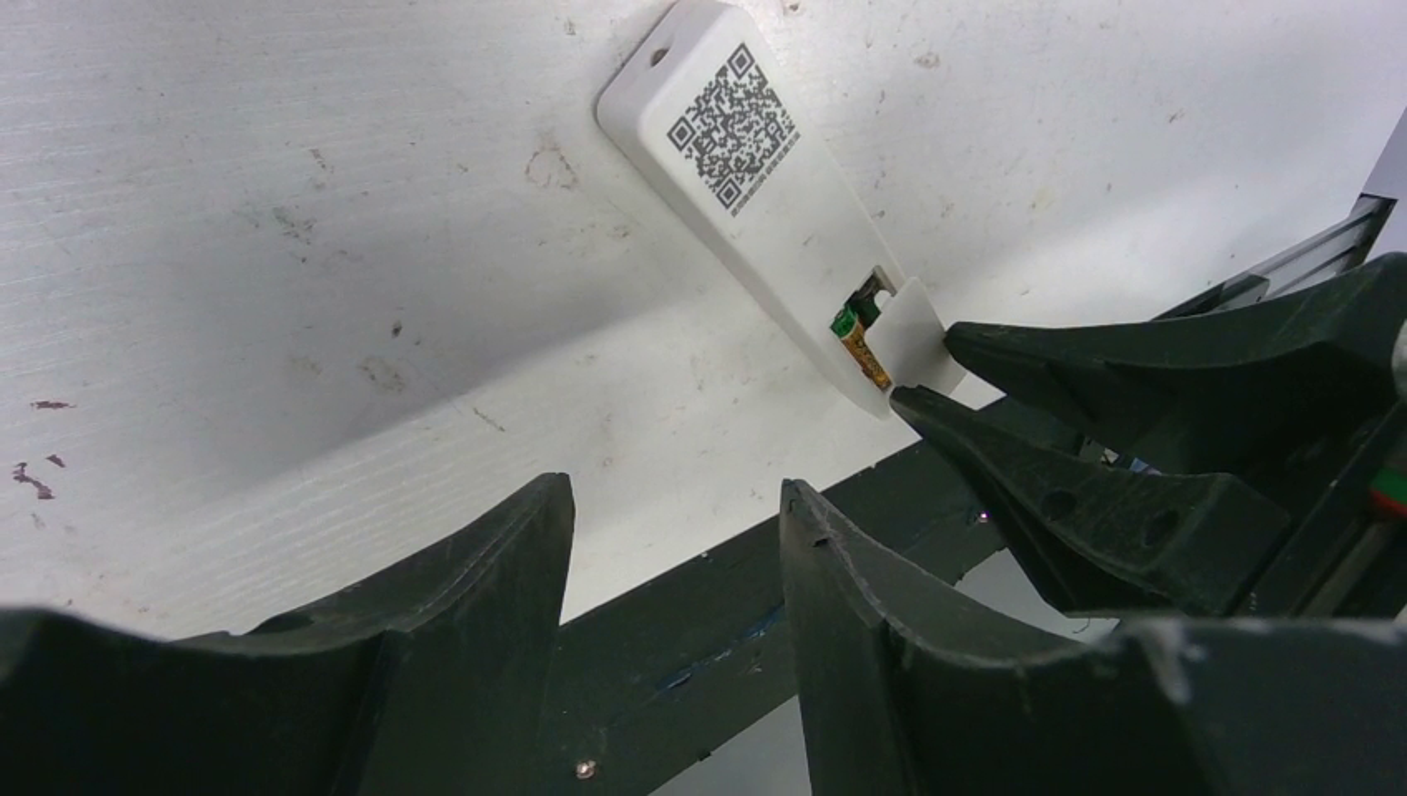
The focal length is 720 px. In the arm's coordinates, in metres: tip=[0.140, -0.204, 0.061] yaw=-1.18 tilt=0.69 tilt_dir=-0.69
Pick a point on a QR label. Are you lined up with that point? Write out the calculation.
QR label: pixel (735, 133)
Going straight down, the gripper lands at: (556, 377)
Offset right in the image ≈ 0.039 m
Offset up in the image ≈ 0.061 m
Image right, in the arm's axes = (cos(yaw), sin(yaw)) = (cos(-1.18), sin(-1.18)) = (0.381, -0.925)
Image up, in the arm's axes = (-sin(yaw), cos(yaw)) = (0.925, 0.381)
Move = offset right × image right + offset up × image up = 0.039 × (0.381, -0.925) + 0.061 × (0.925, 0.381) = (0.071, -0.013) m
Goal = tip + move = (0.140, -0.204) + (0.071, -0.013) = (0.211, -0.217) m
Length of the move = √(0.071² + (-0.013)²) = 0.072 m
Lined up (within 0.02 m)? 0.072 ≥ 0.02, so no
